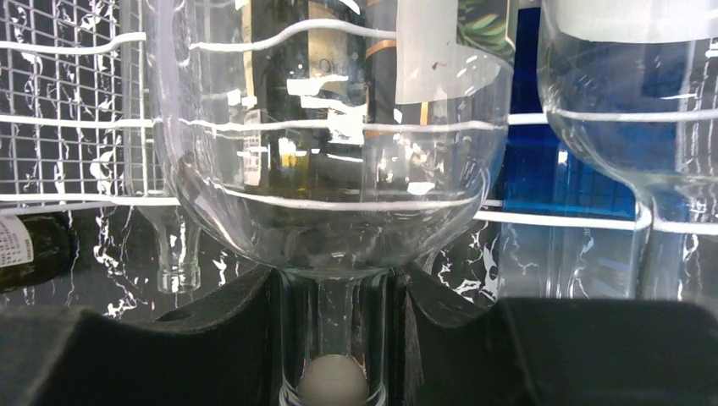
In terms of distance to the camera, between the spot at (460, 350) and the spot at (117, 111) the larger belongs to the spot at (117, 111).
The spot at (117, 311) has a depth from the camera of 346 millimetres.
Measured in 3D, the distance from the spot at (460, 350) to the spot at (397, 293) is 51 millimetres.
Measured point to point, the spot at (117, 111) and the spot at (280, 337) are 324 millimetres apart.
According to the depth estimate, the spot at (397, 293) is 99 millimetres from the camera.
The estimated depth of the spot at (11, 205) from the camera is 208 millimetres.
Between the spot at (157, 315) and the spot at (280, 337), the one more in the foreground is the spot at (280, 337).
